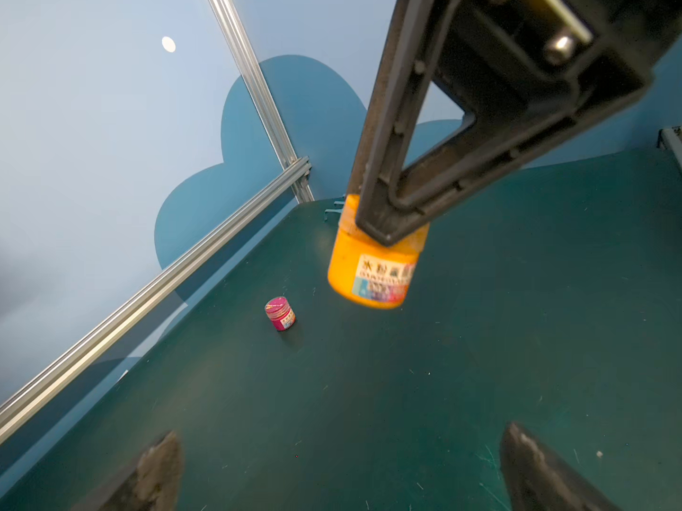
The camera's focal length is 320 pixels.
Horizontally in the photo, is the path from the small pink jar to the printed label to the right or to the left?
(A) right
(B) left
(A)
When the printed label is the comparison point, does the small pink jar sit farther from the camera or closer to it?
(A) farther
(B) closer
(A)
